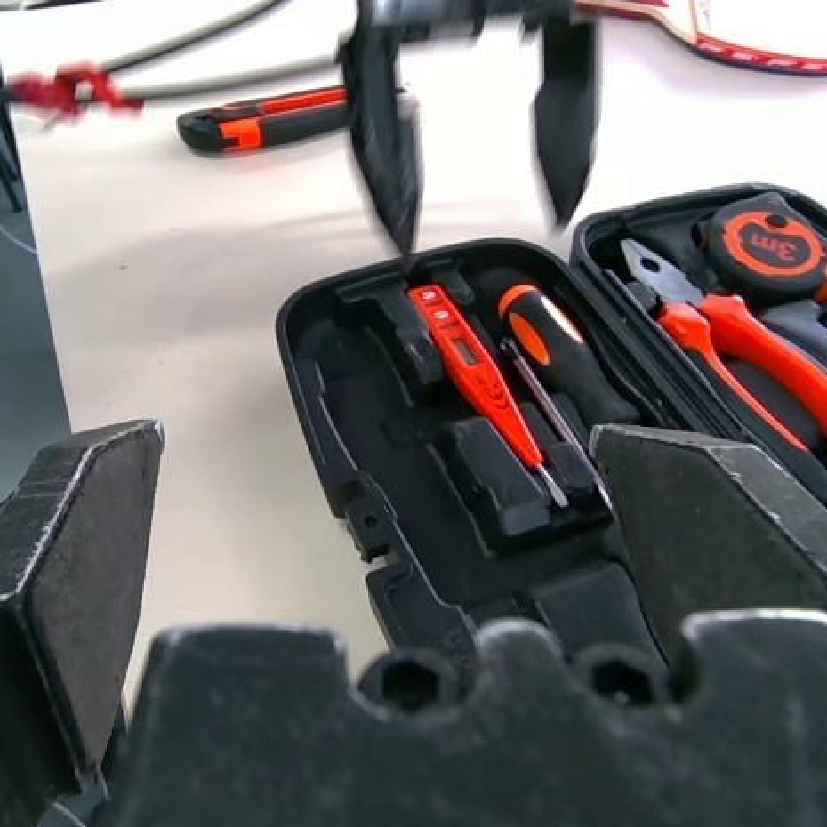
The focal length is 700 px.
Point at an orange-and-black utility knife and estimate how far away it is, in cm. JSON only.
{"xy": [244, 125], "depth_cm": 40.4}
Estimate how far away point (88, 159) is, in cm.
41.6
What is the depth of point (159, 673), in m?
0.05
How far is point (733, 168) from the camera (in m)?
0.36
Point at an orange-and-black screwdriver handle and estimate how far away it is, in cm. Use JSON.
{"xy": [552, 342], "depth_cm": 28.7}
